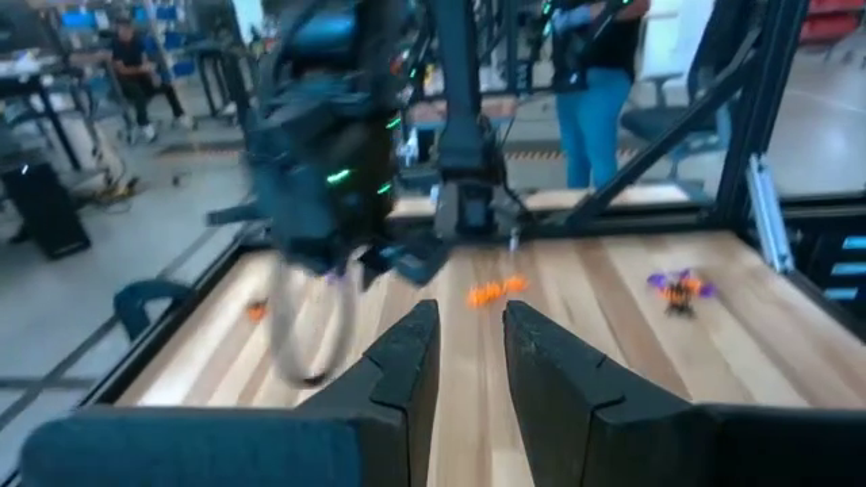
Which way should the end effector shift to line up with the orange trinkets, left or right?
right
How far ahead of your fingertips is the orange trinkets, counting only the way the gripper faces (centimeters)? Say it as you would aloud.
forty centimetres
